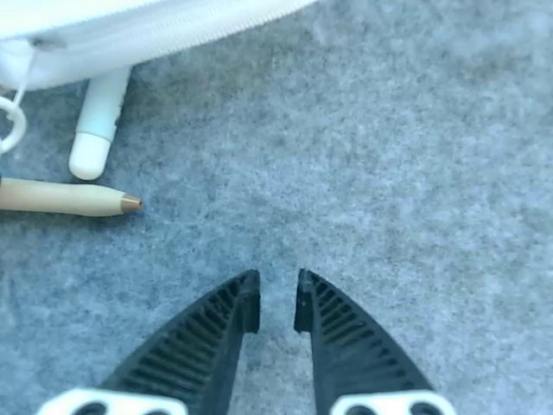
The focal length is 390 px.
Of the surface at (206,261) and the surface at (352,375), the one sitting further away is the surface at (206,261).
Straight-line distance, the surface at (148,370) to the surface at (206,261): 54 millimeters.
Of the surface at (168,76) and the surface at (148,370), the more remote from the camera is the surface at (168,76).
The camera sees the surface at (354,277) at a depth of 133 millimeters.
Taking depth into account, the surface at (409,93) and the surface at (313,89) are 35 millimeters apart.
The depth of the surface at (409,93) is 142 millimeters.
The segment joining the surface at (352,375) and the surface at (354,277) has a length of 51 millimeters.
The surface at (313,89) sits 144 millimeters from the camera.
